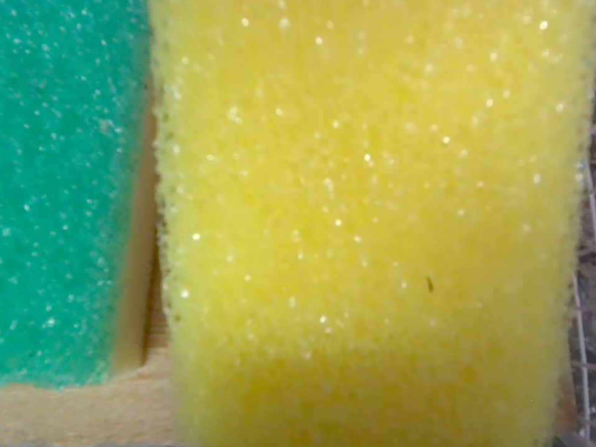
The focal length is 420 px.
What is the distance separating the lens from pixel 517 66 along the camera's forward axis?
56 mm

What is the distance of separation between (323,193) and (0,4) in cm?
10.9

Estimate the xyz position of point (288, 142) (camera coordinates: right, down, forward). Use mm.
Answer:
(-1, -11, 62)

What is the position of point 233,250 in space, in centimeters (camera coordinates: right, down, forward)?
(-0.9, 0.4, 6.5)

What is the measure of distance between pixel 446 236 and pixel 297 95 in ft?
0.10

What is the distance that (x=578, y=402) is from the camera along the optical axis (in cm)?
11.5

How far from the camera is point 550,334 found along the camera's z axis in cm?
6.1

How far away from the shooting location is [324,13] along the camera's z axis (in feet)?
0.20

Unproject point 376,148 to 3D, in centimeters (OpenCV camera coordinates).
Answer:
(1.2, -1.0, 6.0)

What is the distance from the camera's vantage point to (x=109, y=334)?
10.1 centimetres

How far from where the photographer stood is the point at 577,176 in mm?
59

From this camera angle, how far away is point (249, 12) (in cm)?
6.2

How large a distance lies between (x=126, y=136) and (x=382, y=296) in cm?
7.7

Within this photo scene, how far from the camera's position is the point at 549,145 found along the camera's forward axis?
0.06 meters

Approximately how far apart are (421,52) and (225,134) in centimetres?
3.1

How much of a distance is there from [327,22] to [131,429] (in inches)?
4.12

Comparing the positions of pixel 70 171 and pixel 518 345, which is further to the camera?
pixel 70 171

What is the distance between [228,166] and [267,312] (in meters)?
0.02

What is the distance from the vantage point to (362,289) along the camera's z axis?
6.2 centimetres

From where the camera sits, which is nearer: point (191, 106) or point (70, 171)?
point (191, 106)

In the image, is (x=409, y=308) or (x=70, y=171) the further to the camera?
(x=70, y=171)
